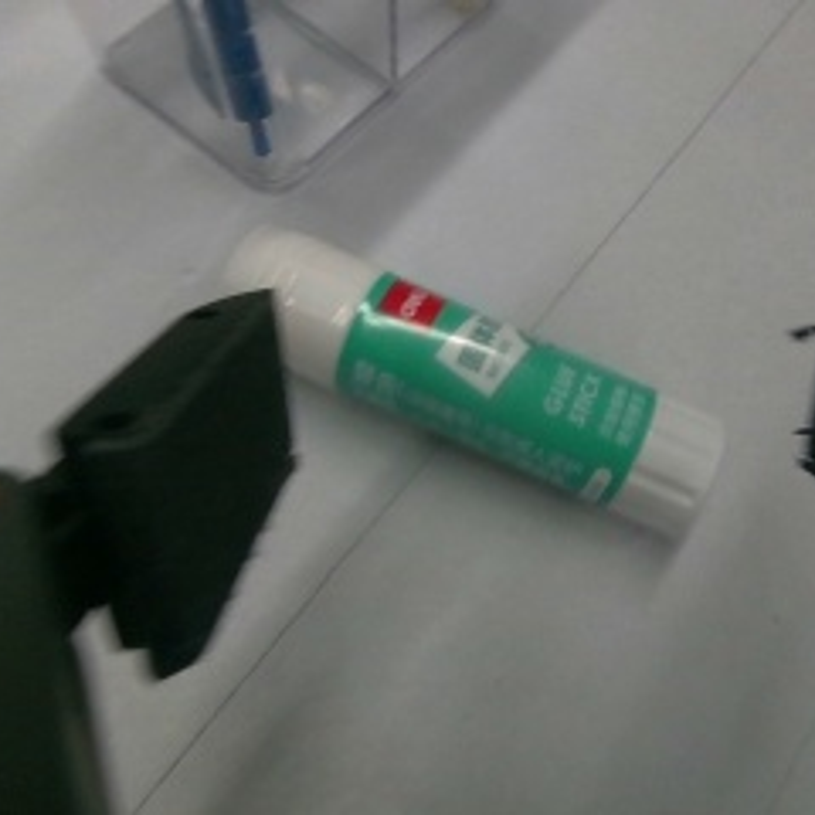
Does the glue stick fit in 1 cm of space side to side?
(a) Yes
(b) No
b

Please, the length of the glue stick?
(a) 6.3 cm
(b) 14.9 cm
(c) 4.1 cm
(d) 9.7 cm
d

